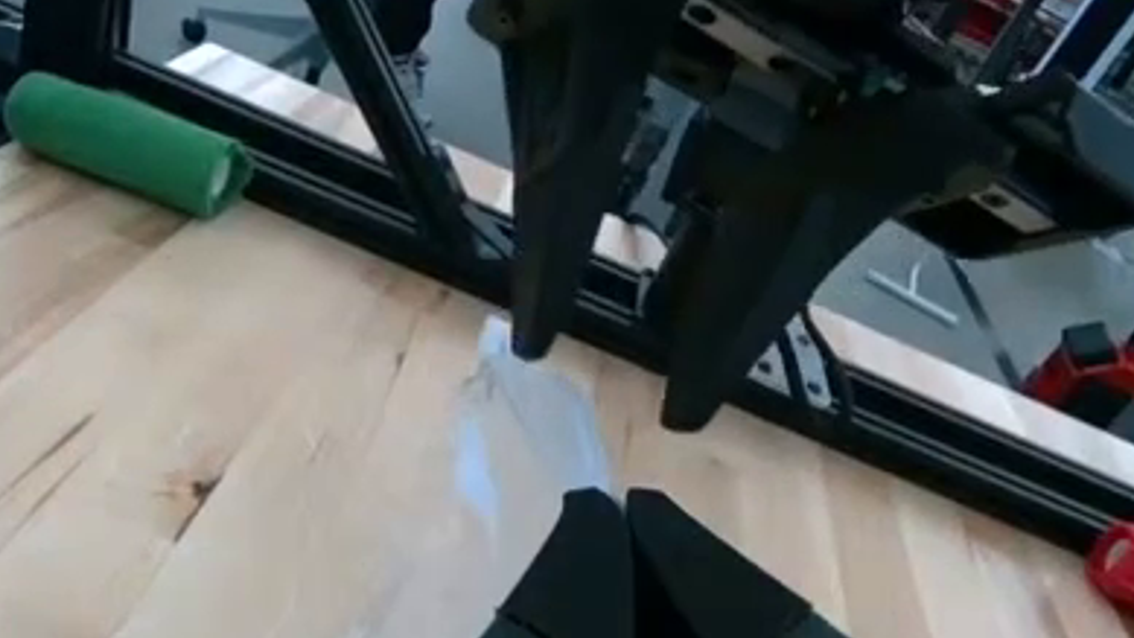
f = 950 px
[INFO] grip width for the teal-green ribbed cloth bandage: 42 millimetres
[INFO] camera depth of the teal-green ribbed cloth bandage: 458 millimetres
